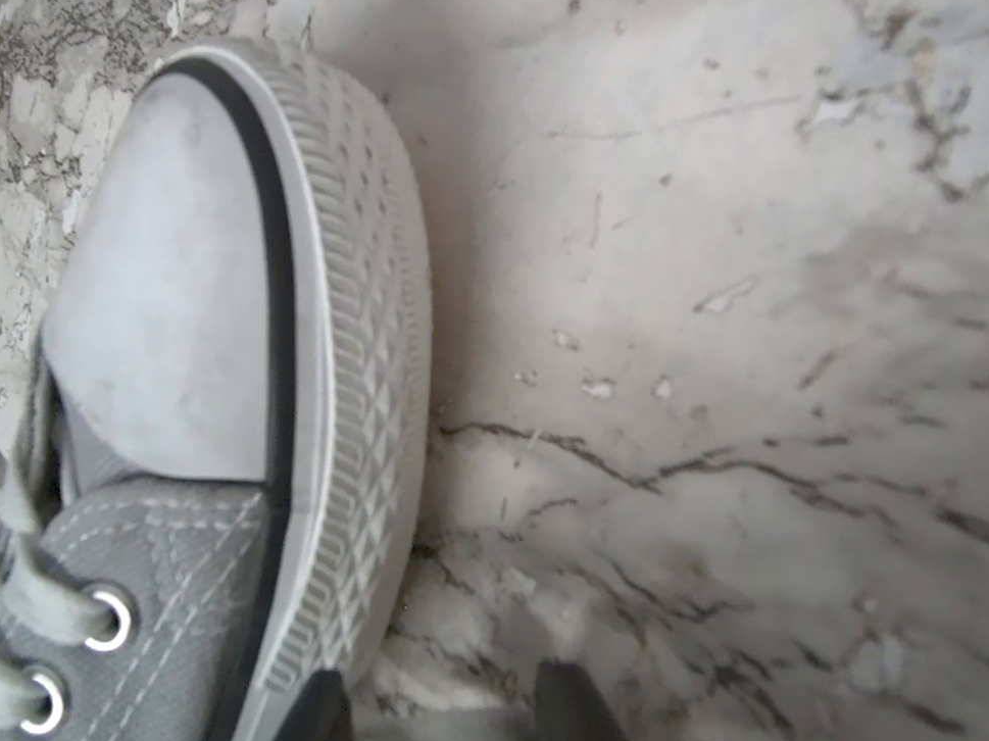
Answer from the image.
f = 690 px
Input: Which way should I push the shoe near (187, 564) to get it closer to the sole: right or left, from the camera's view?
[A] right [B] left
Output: A
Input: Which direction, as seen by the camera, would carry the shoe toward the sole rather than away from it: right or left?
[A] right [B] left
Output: A
